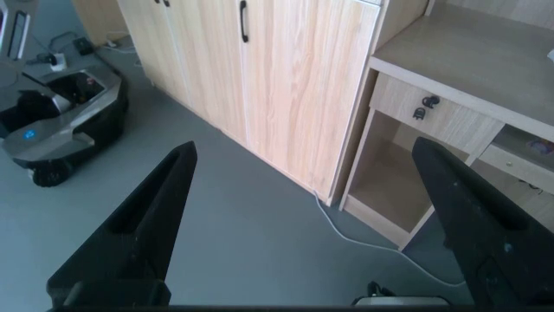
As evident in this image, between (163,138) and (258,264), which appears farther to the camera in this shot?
(163,138)

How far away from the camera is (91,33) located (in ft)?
5.442

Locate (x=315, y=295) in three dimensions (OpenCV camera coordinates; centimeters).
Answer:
(11.7, 45.3, 94.2)

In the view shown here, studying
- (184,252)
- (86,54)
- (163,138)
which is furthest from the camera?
(86,54)

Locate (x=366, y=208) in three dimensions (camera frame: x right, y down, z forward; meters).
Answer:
(0.318, 0.183, 1.051)

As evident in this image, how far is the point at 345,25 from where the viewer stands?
66.7 centimetres

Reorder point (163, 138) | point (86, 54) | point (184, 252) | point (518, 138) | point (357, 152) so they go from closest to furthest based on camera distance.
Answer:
point (518, 138), point (357, 152), point (184, 252), point (163, 138), point (86, 54)

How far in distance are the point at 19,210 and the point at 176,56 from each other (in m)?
0.839

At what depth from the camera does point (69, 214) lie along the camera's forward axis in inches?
41.88

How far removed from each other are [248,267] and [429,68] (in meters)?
0.809

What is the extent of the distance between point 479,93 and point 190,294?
0.966 meters

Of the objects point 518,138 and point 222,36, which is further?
point 222,36

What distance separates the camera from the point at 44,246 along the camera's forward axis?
0.982 meters

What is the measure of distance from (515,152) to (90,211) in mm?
1327

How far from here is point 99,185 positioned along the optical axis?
1149 mm

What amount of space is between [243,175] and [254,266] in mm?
385

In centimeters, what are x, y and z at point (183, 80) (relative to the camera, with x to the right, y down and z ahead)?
(-43.1, -34.9, 126.7)

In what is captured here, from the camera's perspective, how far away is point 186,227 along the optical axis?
106.0cm

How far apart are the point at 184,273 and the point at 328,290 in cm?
48.7

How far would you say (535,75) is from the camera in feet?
2.089

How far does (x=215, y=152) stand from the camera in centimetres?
128.3

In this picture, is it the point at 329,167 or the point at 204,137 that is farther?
the point at 204,137

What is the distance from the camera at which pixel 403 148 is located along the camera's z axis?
1.194m
